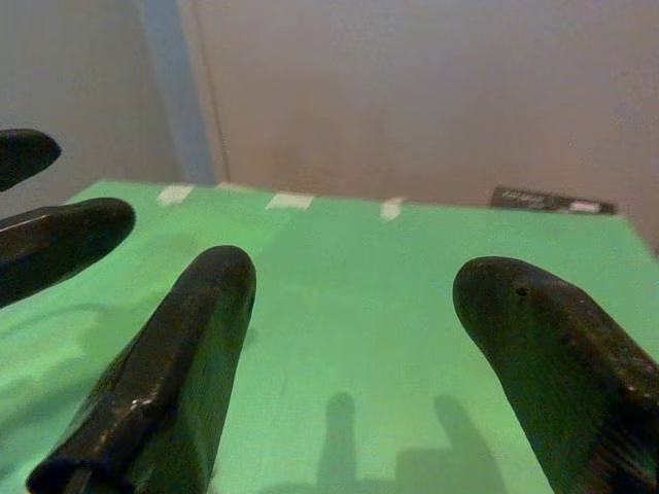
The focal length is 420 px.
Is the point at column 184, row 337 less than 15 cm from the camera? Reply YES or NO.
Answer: YES.
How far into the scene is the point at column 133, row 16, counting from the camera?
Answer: 82.2 cm.
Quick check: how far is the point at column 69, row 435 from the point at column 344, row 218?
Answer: 38.4 cm.
